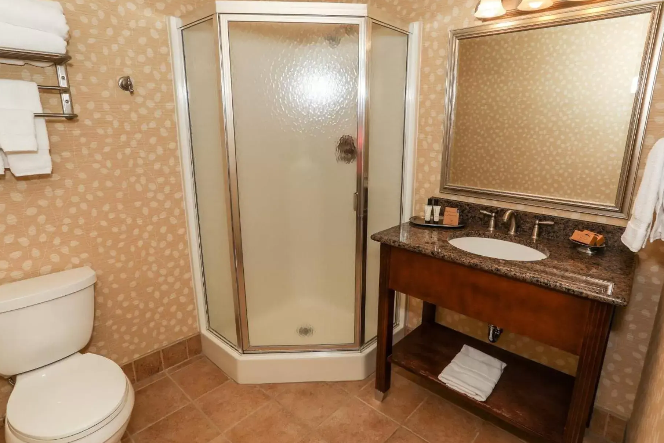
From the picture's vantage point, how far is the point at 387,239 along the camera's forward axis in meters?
1.59

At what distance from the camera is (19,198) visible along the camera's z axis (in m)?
1.57

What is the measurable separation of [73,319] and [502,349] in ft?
6.57

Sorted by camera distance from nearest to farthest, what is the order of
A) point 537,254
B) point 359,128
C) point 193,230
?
point 537,254
point 359,128
point 193,230

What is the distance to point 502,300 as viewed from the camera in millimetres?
1310

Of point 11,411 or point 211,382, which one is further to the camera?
point 211,382

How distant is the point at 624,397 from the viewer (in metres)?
1.52

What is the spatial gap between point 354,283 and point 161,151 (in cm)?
125

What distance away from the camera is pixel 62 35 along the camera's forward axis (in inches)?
58.5

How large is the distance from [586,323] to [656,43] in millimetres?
1042

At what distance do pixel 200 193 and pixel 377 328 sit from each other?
4.01ft

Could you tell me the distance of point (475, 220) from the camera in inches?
71.7

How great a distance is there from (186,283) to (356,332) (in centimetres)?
104

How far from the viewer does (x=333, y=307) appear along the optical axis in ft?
7.06

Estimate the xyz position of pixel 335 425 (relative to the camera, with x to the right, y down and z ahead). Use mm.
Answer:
(19, 968, 1739)

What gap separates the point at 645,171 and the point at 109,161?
2.16m

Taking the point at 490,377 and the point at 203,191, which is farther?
the point at 203,191

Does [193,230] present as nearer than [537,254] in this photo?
No

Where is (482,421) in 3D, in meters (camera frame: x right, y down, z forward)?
(0.73, 0.96, 1.73)

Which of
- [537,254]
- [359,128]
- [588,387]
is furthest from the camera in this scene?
[359,128]

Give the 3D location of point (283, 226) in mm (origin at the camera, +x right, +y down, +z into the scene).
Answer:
(-293, 29, 2250)

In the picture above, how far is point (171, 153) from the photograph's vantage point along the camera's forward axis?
1.98m

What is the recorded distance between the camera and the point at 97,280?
1834 millimetres
